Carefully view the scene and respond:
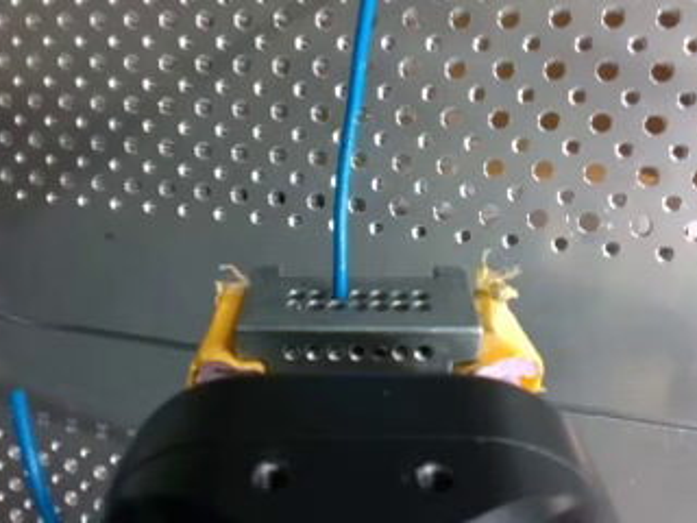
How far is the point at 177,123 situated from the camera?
0.321 metres

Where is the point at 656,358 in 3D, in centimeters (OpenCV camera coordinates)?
(12.6, 4.0, 26.6)

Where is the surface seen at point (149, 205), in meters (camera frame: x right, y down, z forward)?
(-0.102, -0.028, 0.336)

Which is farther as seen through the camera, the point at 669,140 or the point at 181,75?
the point at 181,75

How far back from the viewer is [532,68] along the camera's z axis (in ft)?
0.876

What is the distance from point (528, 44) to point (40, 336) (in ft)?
0.968

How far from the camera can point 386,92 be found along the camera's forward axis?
0.291 m

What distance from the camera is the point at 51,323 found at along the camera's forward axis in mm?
364

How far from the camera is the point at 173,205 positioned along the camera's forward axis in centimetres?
32.9

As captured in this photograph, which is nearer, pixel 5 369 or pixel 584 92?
pixel 584 92

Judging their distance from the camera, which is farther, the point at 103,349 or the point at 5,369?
the point at 5,369

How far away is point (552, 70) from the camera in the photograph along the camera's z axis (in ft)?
0.873

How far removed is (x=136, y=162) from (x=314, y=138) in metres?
0.097

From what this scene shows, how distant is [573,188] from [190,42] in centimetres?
19.0

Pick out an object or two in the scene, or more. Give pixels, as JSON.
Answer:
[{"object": "connector", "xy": [351, 297]}, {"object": "cable", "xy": [345, 140]}]

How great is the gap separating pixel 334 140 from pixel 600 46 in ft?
0.384

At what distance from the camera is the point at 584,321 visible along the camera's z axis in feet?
0.897

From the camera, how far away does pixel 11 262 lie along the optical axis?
14.40 inches
